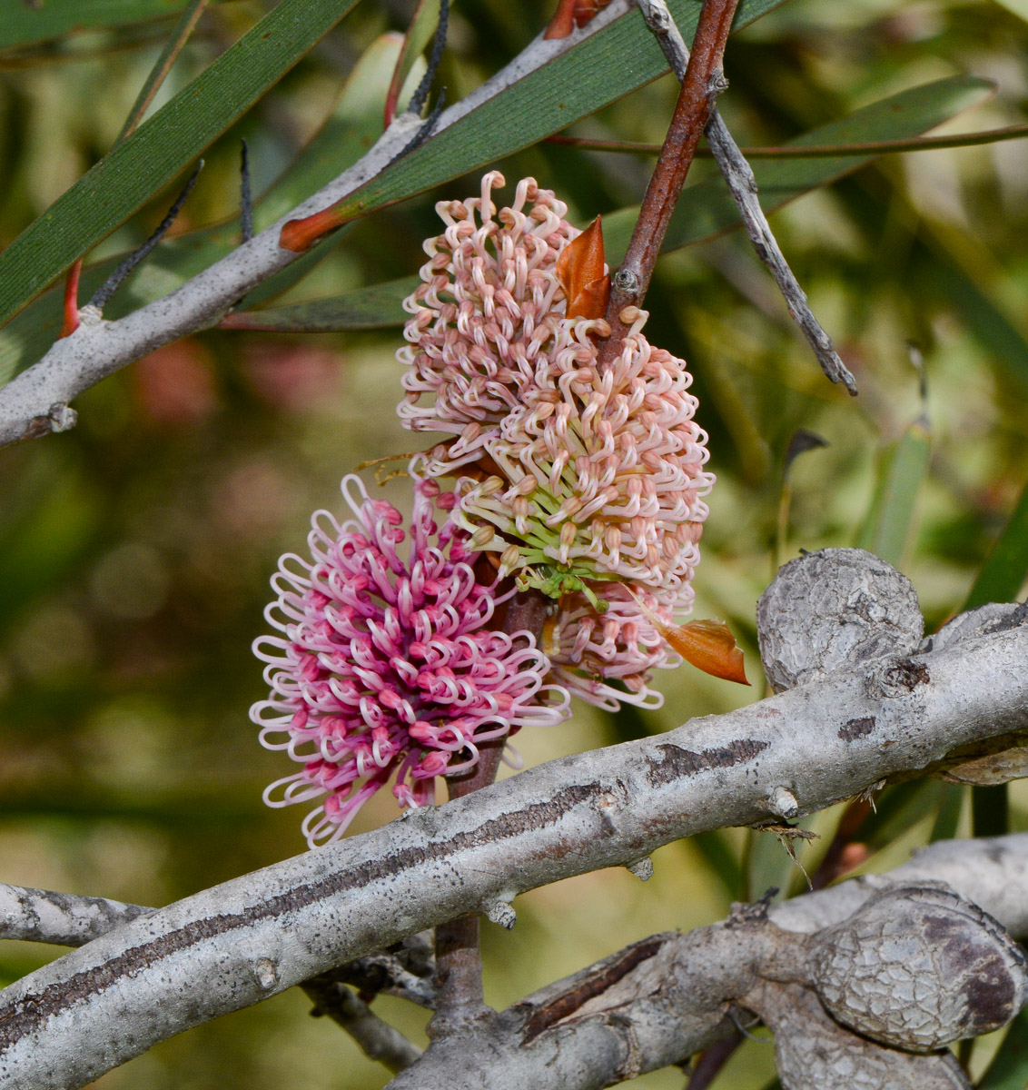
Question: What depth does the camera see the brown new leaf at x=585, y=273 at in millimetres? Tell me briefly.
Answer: 170 millimeters or so.

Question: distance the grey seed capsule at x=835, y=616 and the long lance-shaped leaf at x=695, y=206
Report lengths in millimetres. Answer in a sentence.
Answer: I get 81 millimeters.

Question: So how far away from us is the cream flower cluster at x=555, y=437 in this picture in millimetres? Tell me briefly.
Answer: 172 millimeters.

